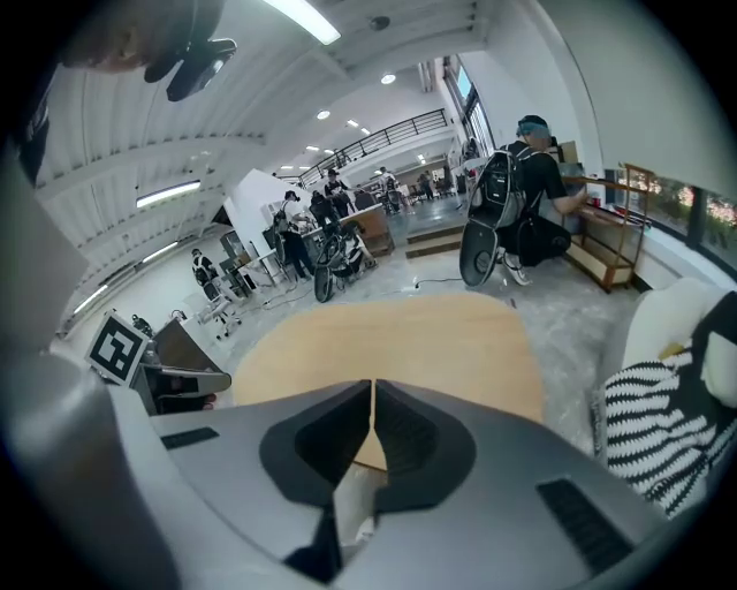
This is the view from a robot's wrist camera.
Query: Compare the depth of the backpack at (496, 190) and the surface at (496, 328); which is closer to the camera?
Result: Pretty sure it's the surface at (496, 328).
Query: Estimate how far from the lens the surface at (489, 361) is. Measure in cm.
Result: Close to 30 cm.
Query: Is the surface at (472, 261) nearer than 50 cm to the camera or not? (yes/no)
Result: No.
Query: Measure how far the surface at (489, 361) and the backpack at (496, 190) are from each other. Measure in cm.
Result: 102 cm
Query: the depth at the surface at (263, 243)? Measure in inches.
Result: 152 in, roughly.
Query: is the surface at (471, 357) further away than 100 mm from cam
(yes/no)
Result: Yes.
